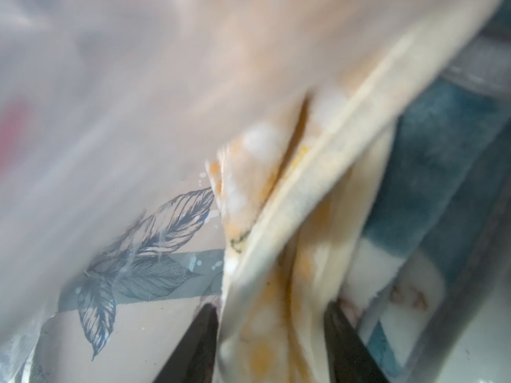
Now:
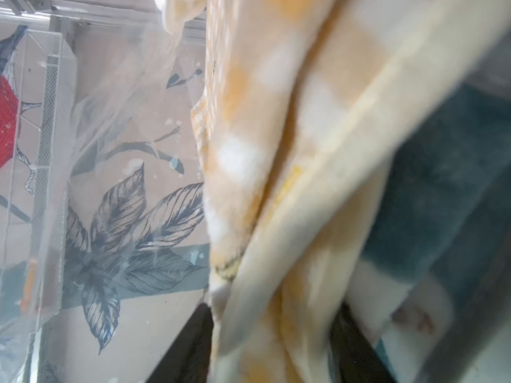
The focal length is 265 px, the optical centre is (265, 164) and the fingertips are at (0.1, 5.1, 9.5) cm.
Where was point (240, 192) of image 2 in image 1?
[260, 167]
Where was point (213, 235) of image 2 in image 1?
[232, 207]
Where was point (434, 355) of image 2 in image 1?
[427, 329]
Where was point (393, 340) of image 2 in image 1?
[390, 319]
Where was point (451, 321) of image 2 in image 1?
[442, 297]
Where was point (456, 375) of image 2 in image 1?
[447, 347]
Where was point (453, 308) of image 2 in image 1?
[444, 285]
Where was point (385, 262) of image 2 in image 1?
[380, 238]
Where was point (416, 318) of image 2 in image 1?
[411, 296]
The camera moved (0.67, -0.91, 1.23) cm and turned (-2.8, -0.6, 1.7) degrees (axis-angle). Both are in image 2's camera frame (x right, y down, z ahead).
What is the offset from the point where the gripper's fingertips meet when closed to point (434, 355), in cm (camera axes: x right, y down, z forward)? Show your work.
Same point in image 1: (427, 329)
Lens distortion: small
Corrected for the turn = (427, 329) rotated by (2.8, 0.6, -1.7) degrees = (431, 308)
Shift in y = 308 - 355 = -47 px
Pixels from centre = 308 - 164 = 144 px
Depth = (focal length * move down - pixels from centre * move ahead) / shift = (265 * (-0.91) - 144 * 1.23) / (-47) = (-241.15 - 177.12) / (-47) = -418.27 / (-47) = 8.9 cm
Right of the camera: about 5.7 cm
Down from the camera: about 6.0 cm
Offset = (right, down, depth) - fingertips = (5.7, 6.0, 8.9) - (0.1, 5.1, 9.5) = (5.6, 0.9, -0.6) cm
Would closing now pinch that exact spot? no
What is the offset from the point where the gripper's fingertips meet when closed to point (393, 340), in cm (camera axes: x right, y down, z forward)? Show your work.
Same point in image 1: (390, 319)
Lens distortion: small
Corrected for the turn = (390, 319) rotated by (2.8, 0.6, -1.7) degrees = (394, 299)
Shift in y = 299 - 340 = -41 px
Pixels from centre = 299 - 164 = 135 px
Depth = (focal length * move down - pixels from centre * move ahead) / shift = (265 * (-0.91) - 135 * 1.23) / (-41) = (-241.15 - 166.05) / (-41) = -407.2 / (-41) = 9.9 cm
Right of the camera: about 4.8 cm
Down from the camera: about 6.2 cm
Offset = (right, down, depth) - fingertips = (4.8, 6.2, 9.9) - (0.1, 5.1, 9.5) = (4.7, 1.1, 0.4) cm
Would closing now pinch that exact spot? maybe
